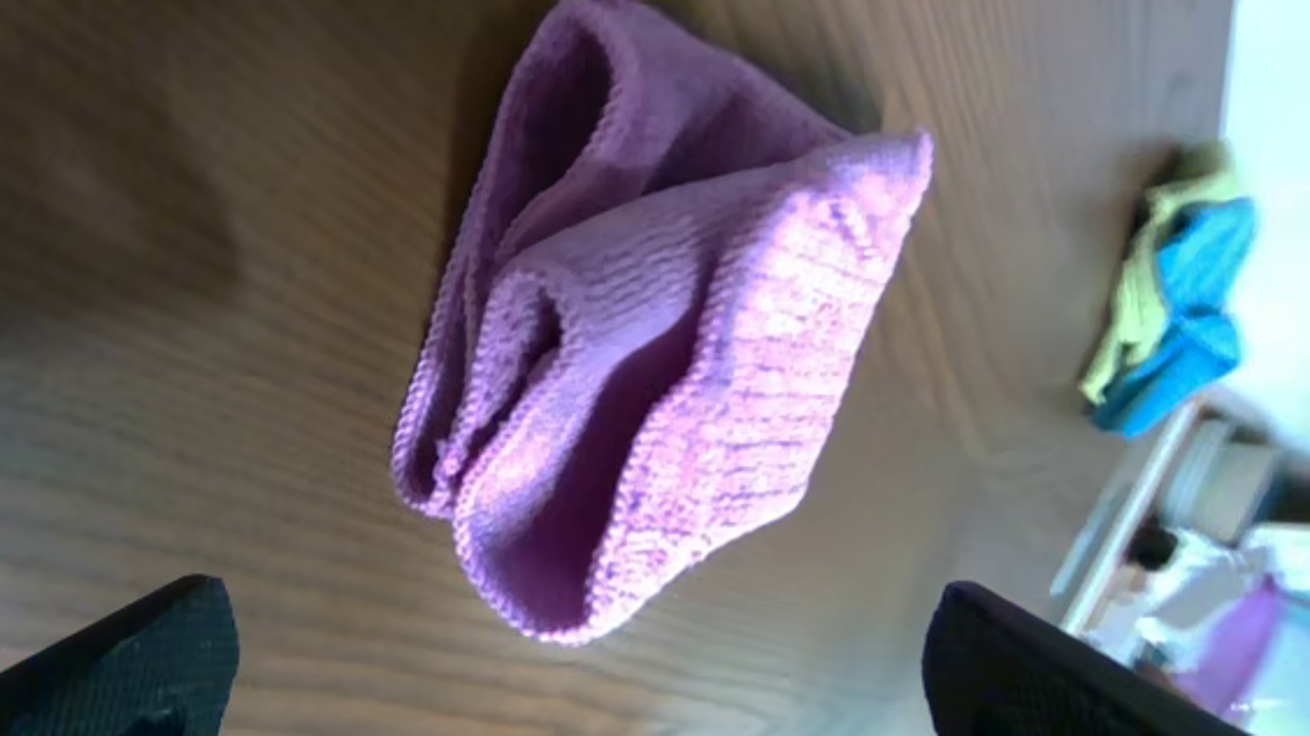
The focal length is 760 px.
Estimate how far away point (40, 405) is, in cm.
11.8
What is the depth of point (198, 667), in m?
0.089
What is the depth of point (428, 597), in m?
0.192
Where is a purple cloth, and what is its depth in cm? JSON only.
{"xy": [677, 244], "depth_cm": 13.0}
